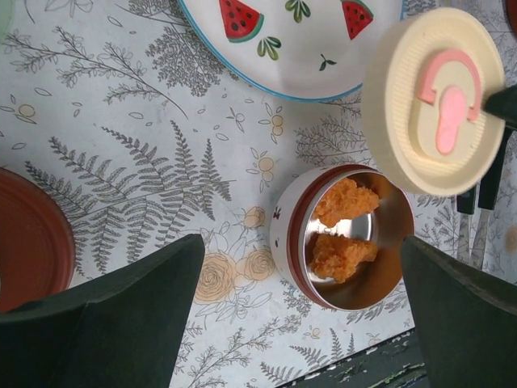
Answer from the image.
Q1. To grab the dark red lid located at column 16, row 226 from the side while staying clear of the cream lid located at column 435, row 70, approach from its left or right side, camera's view?
A1. Left

Q2. To centre the low steel bowl located at column 382, row 226 in the photo, should the camera be panned left or right?
A2. Right

Q3. If y counts upward from the bottom of the image, does min(y of the cream lid located at column 435, row 70, y of the dark red lid located at column 16, row 226) equal the y of the cream lid located at column 435, row 70?
A3. No

Q4. Is the cream lid located at column 435, row 70 the wrong answer to 'which is more to the right in this image, the cream lid located at column 435, row 70 or the dark red lid located at column 16, row 226?'
A4. No

